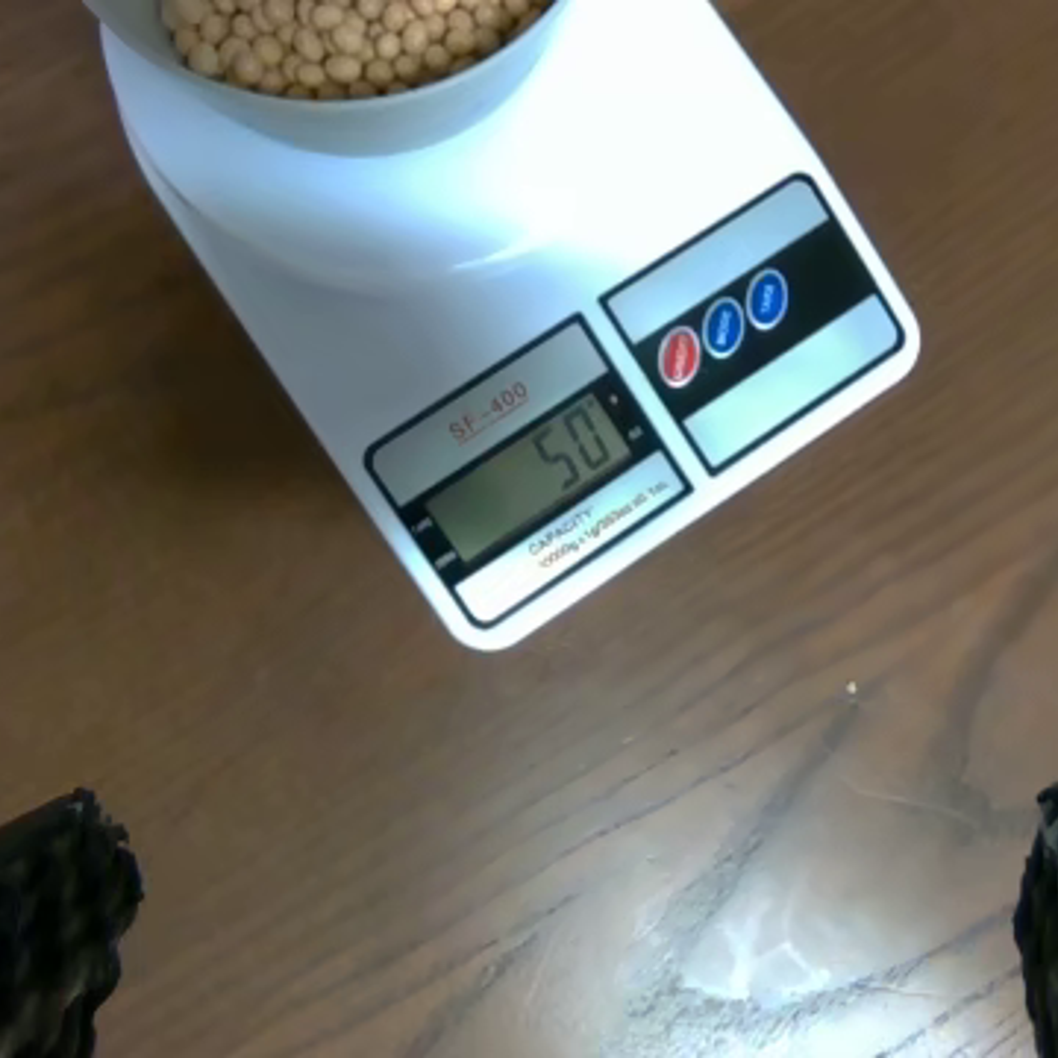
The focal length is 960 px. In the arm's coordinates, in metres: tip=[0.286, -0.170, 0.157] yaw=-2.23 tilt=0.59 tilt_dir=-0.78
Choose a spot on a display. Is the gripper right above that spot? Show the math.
Display: pixel (565, 454)
Spot straight below the gripper: (531, 732)
Offset right in the picture ~ 0.007 m
Offset up in the picture ~ 0.073 m
Picture right, in the arm's axes = (cos(yaw), sin(yaw)) = (cos(-2.23), sin(-2.23)) = (-0.612, -0.790)
Picture up, in the arm's axes = (-sin(yaw), cos(yaw)) = (0.790, -0.612)
Move = offset right * picture right + offset up * picture up = 0.007 * (-0.612, -0.790) + 0.073 * (0.790, -0.612) = (0.053, -0.050) m
Target = tip + move = (0.286, -0.170) + (0.053, -0.050) = (0.339, -0.220) m
Length of the move = sqrt(0.053**2 + (-0.050)**2) = 0.073 m
Lined up (within 0.02 m)? 0.073 >= 0.02, so no
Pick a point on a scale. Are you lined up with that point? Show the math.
Scale: pixel (571, 310)
Spot straight below the gripper: (531, 732)
Offset right in the picture ~ 0.007 m
Offset up in the picture ~ 0.110 m
Picture right, in the arm's axes = (cos(yaw), sin(yaw)) = (cos(-2.23), sin(-2.23)) = (-0.612, -0.790)
Picture up, in the arm's axes = (-sin(yaw), cos(yaw)) = (0.790, -0.612)
Move = offset right * picture right + offset up * picture up = 0.007 * (-0.612, -0.790) + 0.110 * (0.790, -0.612) = (0.083, -0.073) m
Target = tip + move = (0.286, -0.170) + (0.083, -0.073) = (0.369, -0.243) m
Length of the move = sqrt(0.083**2 + (-0.073)**2) = 0.111 m
Lined up (within 0.02 m)? 0.111 >= 0.02, so no
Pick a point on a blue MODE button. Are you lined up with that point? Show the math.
Blue MODE button: pixel (768, 295)
Spot straight below the gripper: (531, 732)
Offset right in the picture ~ 0.060 m
Offset up in the picture ~ 0.116 m
Picture right, in the arm's axes = (cos(yaw), sin(yaw)) = (cos(-2.23), sin(-2.23)) = (-0.612, -0.790)
Picture up, in the arm's axes = (-sin(yaw), cos(yaw)) = (0.790, -0.612)
Move = offset right * picture right + offset up * picture up = 0.060 * (-0.612, -0.790) + 0.116 * (0.790, -0.612) = (0.055, -0.118) m
Target = tip + move = (0.286, -0.170) + (0.055, -0.118) = (0.341, -0.288) m
Length of the move = sqrt(0.055**2 + (-0.118)**2) = 0.130 m
Lined up (within 0.02 m)? 0.130 >= 0.02, so no
